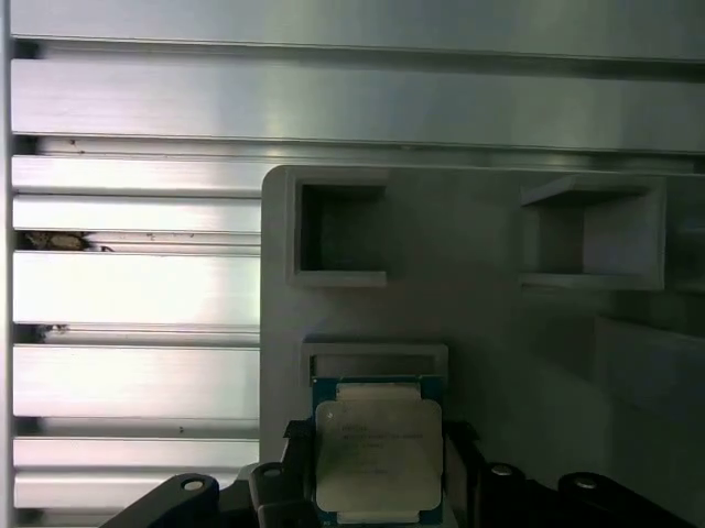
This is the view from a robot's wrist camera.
Question: The point at (31, 57) is less than 10 cm from camera, true?
Answer: No

Question: From the camera's point of view, which is nearer: the cpu at (379, 452) or the grey plastic tray at (474, 320)? Tell me briefly.
Answer: The cpu.

Question: When you look at this photo, can you tell me which of the two, the point at (293, 471) or the point at (280, 165), is positioned farther away from the camera that took it? Tell me briefly.
Answer: The point at (280, 165), I'd say.

Question: From where this photo was taken, how far away is the point at (217, 73) (centimeters)? Answer in a sentence.
Answer: I'd estimate 18 cm.

Question: Compute the depth of the point at (210, 376) in camera coordinates. Answer in centimeters. Answer in a sentence.
Answer: It's 19 cm away.

Question: What's the z-distance of the point at (408, 105) from the camera (centimeters)? Tell me briefly.
Answer: Approximately 18 cm.

Question: Camera-to-point at (278, 76) range (centimeters)? Answer in a sentence.
Answer: It's roughly 18 cm from the lens.

Question: How far is the cpu at (379, 452) from the point at (217, 73) (centimeters)? Tell me briefly.
Answer: About 16 cm.

